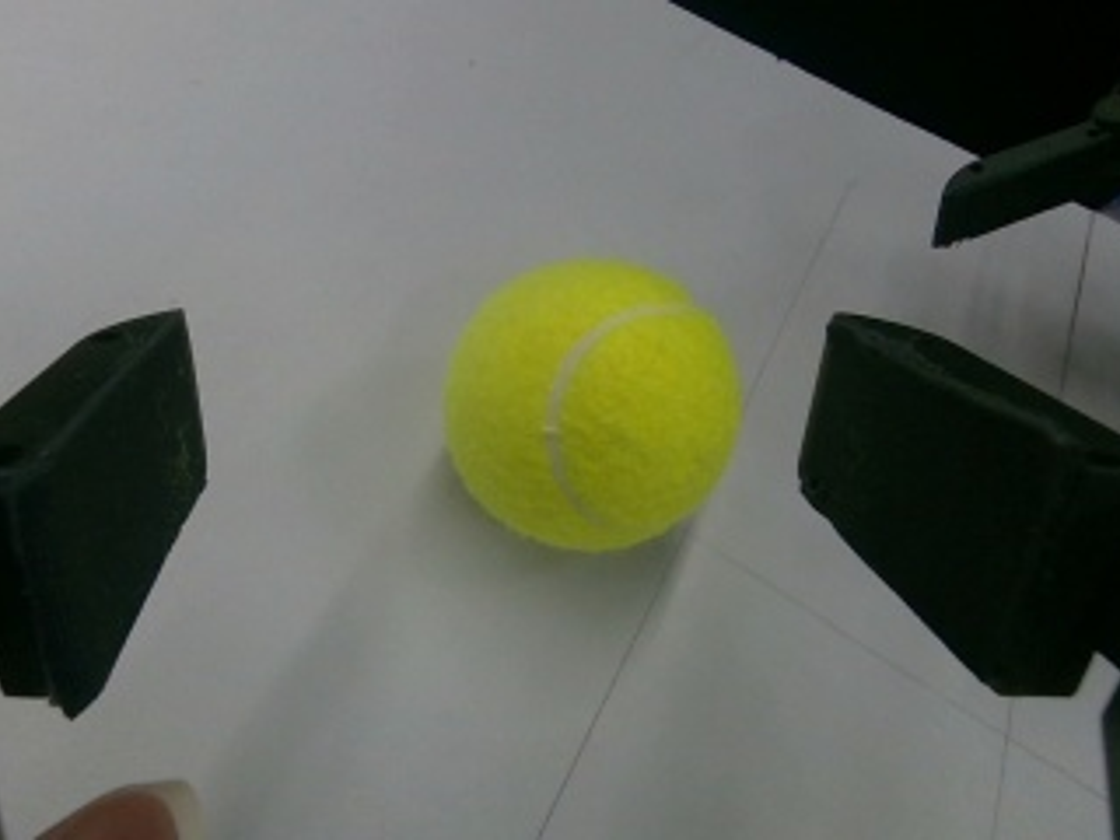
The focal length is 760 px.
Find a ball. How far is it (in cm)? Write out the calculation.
Location: (593, 404)
Edge pixels: (446, 406), (740, 406)
Apparent size = 740 − 446 = 294 px
Actual size ≈ 6.2 cm
Distance = focal length × actual size ÷ apparent size = 760 × 6.2 ÷ 294 = 16.0 cm
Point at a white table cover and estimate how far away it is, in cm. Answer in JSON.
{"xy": [239, 211], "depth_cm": 23.2}
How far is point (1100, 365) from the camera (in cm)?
27.2
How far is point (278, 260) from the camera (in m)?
0.225
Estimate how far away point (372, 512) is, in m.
0.189
